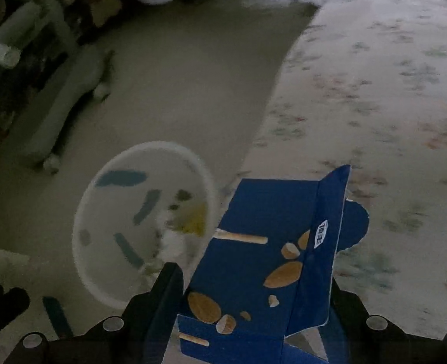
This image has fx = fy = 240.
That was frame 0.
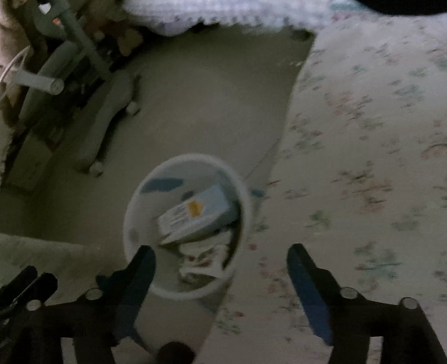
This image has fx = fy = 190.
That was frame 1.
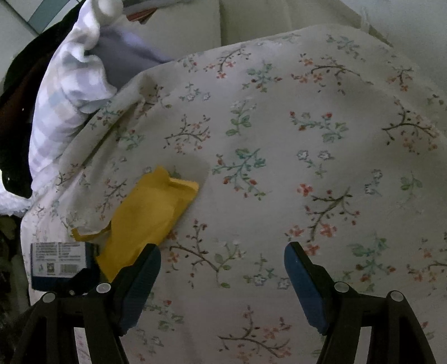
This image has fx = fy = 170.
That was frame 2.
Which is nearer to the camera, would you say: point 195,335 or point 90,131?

Point 195,335.

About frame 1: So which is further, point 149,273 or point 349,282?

Point 349,282.

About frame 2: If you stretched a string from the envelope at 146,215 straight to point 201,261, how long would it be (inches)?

2.2 in.

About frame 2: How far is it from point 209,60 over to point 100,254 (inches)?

9.3 in.

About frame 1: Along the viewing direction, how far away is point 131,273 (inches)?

2.9 in.

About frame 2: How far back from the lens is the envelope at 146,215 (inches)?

5.3 in.

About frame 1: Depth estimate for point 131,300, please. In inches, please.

2.5 in.

